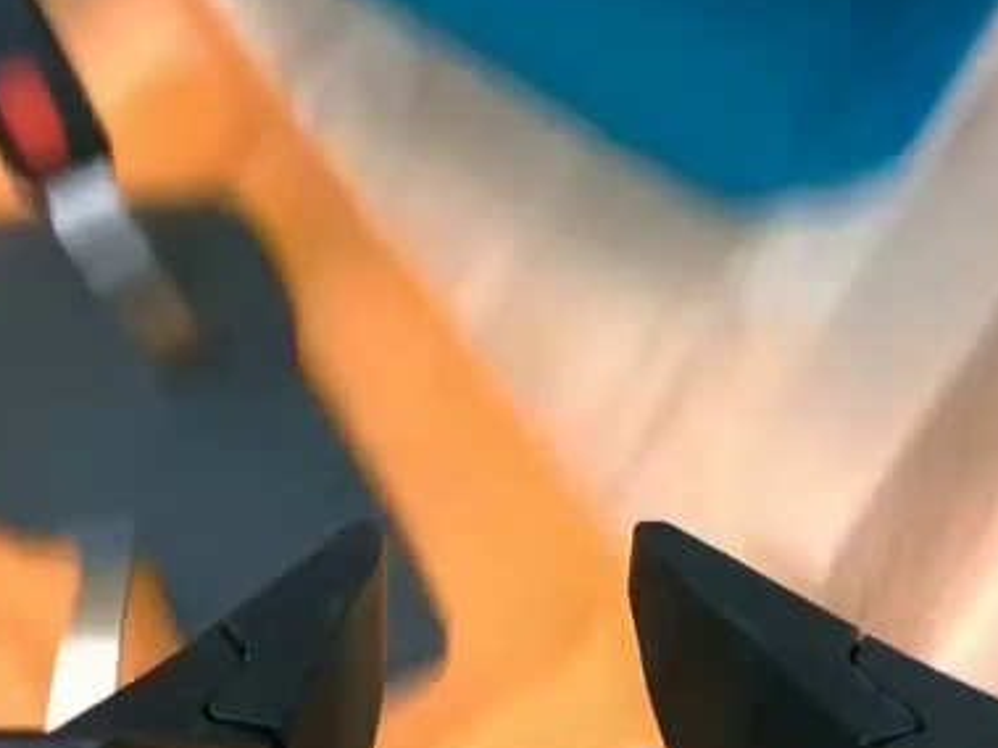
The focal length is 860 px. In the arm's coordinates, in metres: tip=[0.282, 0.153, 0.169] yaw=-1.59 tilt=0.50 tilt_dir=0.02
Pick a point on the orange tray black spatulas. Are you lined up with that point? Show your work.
Orange tray black spatulas: pixel (114, 396)
Spot straight below the gripper: (479, 565)
Offset right in the image ~ -0.126 m
Offset up in the image ~ 0.059 m
Image right, in the arm's axes = (cos(yaw), sin(yaw)) = (cos(-1.59), sin(-1.59)) = (-0.019, -1.000)
Image up, in the arm's axes = (-sin(yaw), cos(yaw)) = (1.000, -0.019)
Move = offset right * image right + offset up * image up = -0.126 * (-0.019, -1.000) + 0.059 * (1.000, -0.019) = (0.061, 0.125) m
New position = tip + move = (0.282, 0.153) + (0.061, 0.125) = (0.343, 0.278) m
Length of the move = sqrt(0.061**2 + 0.125**2) = 0.139 m
Lined up (within 0.02 m)? 0.139 >= 0.02, so no
